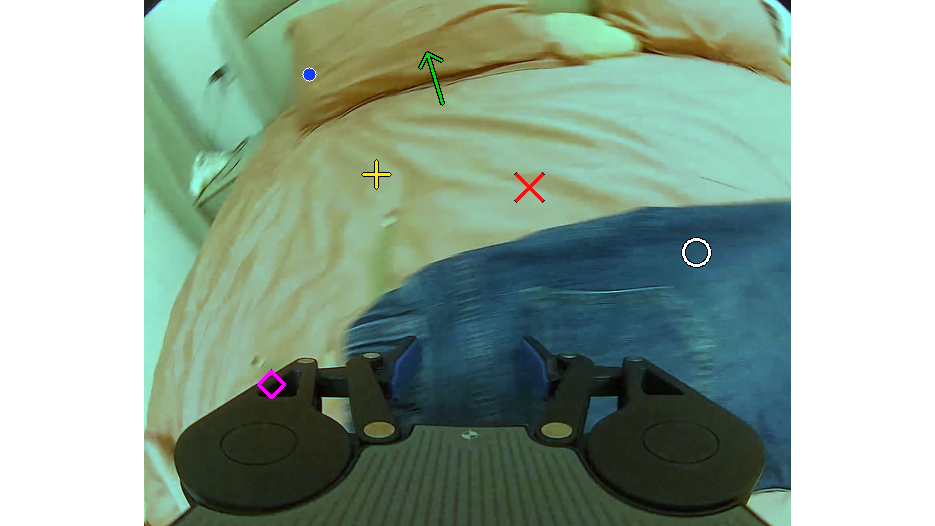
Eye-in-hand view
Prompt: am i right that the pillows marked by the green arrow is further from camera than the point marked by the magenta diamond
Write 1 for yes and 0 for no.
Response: 1

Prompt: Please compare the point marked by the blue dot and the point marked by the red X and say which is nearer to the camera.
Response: That would be the point marked by the red X.

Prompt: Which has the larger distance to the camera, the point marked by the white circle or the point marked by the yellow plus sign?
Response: The point marked by the yellow plus sign, by depth.

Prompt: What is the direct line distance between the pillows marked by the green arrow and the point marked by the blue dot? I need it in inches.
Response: Estimated: 13 inches.

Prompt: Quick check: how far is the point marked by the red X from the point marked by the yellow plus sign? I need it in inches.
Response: Around 9 inches, point to point.

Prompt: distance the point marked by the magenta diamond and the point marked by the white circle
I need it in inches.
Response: Roughly 12 inches in a straight line.

